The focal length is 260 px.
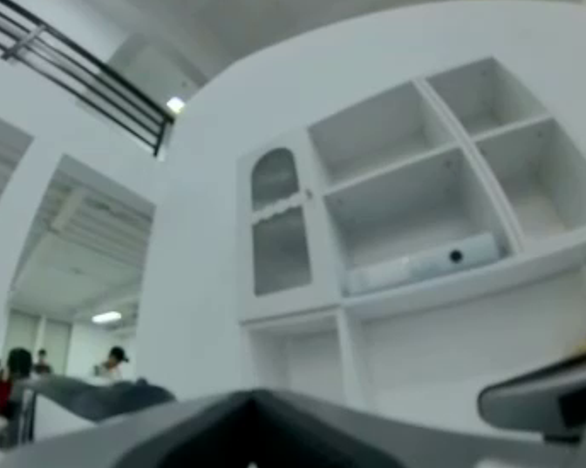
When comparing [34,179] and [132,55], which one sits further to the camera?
[132,55]

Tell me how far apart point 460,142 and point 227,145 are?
1331mm

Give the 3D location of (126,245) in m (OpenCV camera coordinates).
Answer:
(-1.835, 0.101, 2.478)

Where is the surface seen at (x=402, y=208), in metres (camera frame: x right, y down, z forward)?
(0.354, -0.085, 0.820)

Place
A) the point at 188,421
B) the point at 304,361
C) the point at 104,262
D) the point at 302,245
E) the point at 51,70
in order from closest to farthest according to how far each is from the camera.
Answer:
the point at 188,421
the point at 302,245
the point at 304,361
the point at 51,70
the point at 104,262

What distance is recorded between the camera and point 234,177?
54.46 inches

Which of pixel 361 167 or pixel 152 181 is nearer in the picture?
pixel 361 167

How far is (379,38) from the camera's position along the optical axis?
4.408 ft

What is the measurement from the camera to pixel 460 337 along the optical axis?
624 millimetres

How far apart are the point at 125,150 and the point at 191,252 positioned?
3.511 ft

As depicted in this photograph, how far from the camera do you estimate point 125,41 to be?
2.615 meters

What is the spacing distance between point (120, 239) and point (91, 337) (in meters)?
4.053

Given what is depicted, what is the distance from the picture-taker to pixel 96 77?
1.756m

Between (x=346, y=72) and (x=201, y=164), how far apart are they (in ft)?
3.467

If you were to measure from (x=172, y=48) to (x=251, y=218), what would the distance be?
3571mm

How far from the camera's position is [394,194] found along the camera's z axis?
2.483ft

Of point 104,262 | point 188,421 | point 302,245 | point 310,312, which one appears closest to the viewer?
point 188,421

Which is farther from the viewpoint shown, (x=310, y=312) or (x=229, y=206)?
(x=229, y=206)

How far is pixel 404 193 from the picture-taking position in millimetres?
756

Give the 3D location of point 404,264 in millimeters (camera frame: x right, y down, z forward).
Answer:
(242, 62, 543)

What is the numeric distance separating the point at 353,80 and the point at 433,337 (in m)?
1.239

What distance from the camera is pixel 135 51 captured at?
281.8 cm

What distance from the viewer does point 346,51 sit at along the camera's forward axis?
1430 millimetres
